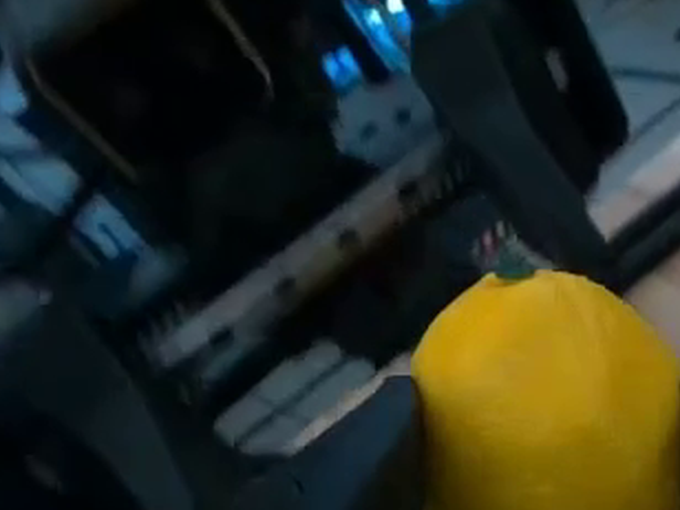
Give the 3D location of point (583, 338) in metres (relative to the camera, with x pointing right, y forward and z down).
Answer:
(0.033, 0.093, 0.011)

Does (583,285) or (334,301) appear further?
(334,301)

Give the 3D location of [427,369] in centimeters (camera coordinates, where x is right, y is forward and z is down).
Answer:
(1.3, 10.3, 1.7)

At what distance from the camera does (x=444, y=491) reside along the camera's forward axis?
97 mm

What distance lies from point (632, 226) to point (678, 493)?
66.1 centimetres

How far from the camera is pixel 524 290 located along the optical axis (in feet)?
0.33

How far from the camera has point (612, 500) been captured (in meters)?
0.09

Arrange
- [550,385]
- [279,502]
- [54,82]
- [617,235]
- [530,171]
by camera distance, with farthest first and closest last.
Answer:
[617,235] > [54,82] > [530,171] > [550,385] > [279,502]

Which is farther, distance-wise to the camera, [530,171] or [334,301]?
[334,301]

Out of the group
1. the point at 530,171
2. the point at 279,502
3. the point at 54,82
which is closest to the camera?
the point at 279,502

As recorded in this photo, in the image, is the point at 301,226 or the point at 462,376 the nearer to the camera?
the point at 462,376

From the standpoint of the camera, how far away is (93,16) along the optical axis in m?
0.18

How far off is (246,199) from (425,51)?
0.197 feet

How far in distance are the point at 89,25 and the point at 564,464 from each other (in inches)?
5.69

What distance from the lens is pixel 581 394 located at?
0.293ft

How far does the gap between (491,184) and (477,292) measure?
0.05 m

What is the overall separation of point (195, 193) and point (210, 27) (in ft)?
0.13

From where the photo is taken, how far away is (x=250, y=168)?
19.3 cm

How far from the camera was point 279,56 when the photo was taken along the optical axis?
191 millimetres

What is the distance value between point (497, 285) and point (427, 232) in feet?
0.31

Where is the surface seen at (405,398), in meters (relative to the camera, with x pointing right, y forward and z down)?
(0.009, 0.095, 0.019)

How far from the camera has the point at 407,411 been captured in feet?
0.30

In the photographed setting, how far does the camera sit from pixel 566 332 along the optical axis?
94mm
